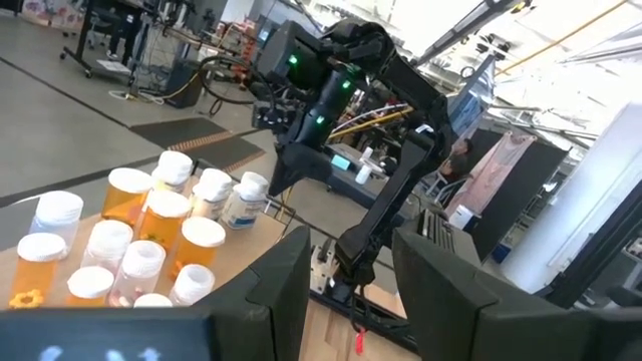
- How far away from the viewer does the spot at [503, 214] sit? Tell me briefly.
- Looks like 11.6 feet.
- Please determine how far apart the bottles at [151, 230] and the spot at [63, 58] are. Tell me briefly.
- Roughly 15.1 feet in a straight line.
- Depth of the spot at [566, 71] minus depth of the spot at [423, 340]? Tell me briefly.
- 14.1 feet behind.
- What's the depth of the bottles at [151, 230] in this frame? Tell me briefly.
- Depth: 1.2 feet.
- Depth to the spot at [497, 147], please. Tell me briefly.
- Approximately 13.4 feet.
